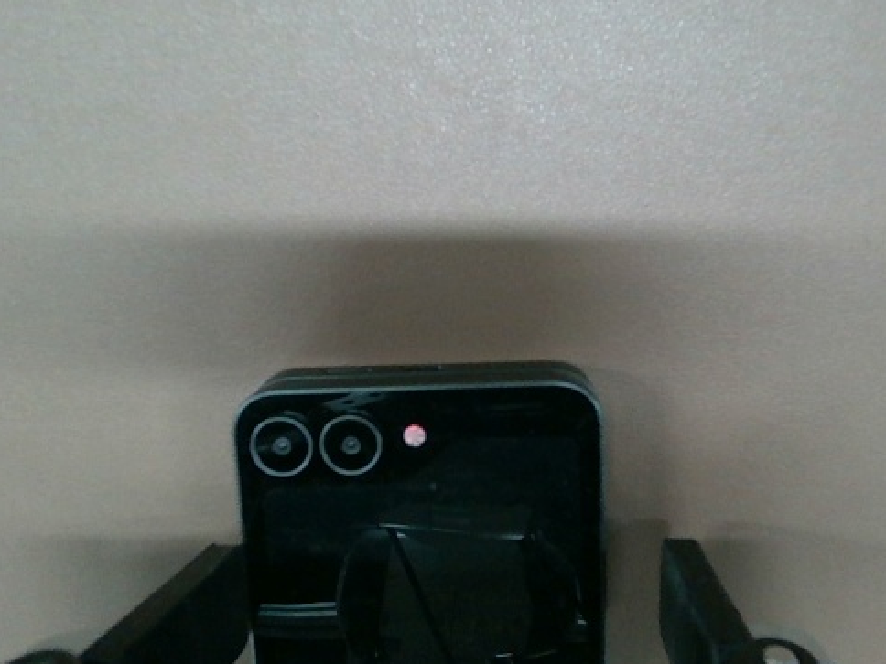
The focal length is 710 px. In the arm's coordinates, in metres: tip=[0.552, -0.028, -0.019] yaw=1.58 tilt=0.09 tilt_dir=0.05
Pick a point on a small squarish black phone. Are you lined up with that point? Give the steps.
Small squarish black phone: pixel (420, 527)
Where the gripper would land: (453, 553)
Error right in the picture ≈ -0.004 m
Error up in the picture ≈ 0.022 m
Picture right, in the arm's axes = (cos(yaw), sin(yaw)) = (cos(1.58), sin(1.58)) = (-0.009, 1.000)
Picture up, in the arm's axes = (-sin(yaw), cos(yaw)) = (-1.000, -0.009)
Move = error right · picture right + error up · picture up = -0.004 · (-0.009, 1.000) + 0.022 · (-1.000, -0.009) = (-0.022, -0.004) m
Goal = tip + move = (0.552, -0.028) + (-0.022, -0.004) = (0.530, -0.032) m
Length of the move = √((-0.022)² + (-0.004)²) = 0.022 m
Lined up (within 0.02 m)? 0.022 ≥ 0.02, so no
